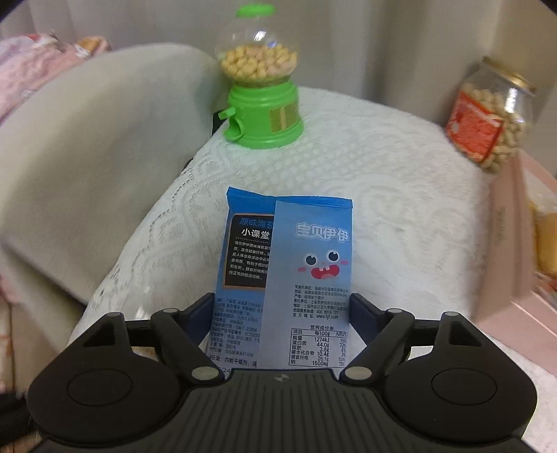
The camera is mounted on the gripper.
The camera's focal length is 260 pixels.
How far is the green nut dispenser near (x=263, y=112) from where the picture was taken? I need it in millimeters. roughly 233 mm
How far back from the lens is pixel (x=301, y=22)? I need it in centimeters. roughly 26.9 cm
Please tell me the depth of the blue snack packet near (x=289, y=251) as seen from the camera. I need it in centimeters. roughly 12.3 cm
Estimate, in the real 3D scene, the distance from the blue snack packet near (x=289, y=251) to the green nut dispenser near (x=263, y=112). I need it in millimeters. roughly 171 mm
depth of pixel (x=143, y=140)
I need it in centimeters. roughly 19.5 cm
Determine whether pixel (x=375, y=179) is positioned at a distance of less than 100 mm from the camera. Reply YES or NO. NO
